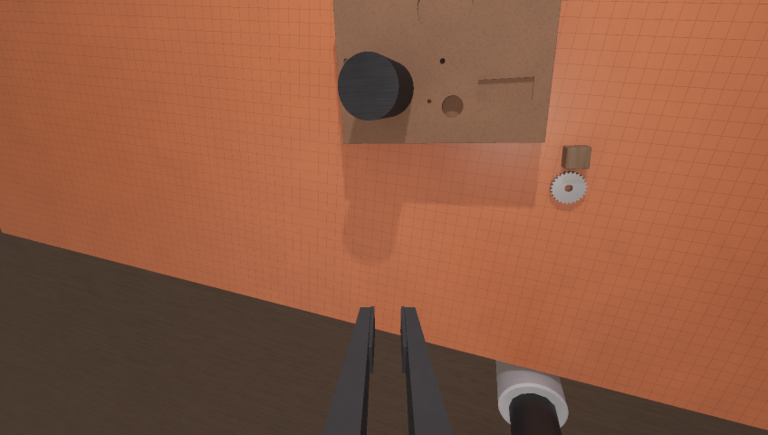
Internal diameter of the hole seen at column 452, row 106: 2.1 cm
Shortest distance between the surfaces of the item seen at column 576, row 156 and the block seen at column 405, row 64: 3.0 cm
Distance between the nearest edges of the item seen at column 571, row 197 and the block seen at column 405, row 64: 4.9 cm
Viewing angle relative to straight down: 25°
